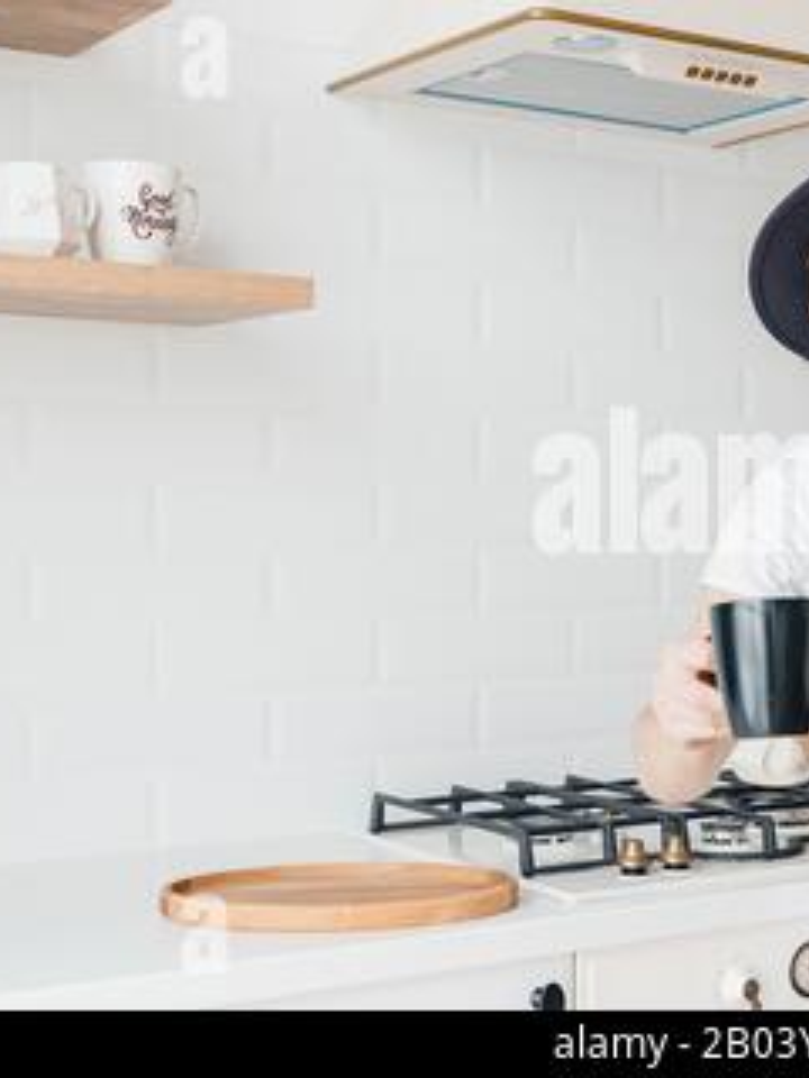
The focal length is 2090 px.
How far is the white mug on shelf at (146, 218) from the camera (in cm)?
229.3
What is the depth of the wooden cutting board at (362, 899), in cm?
215.4
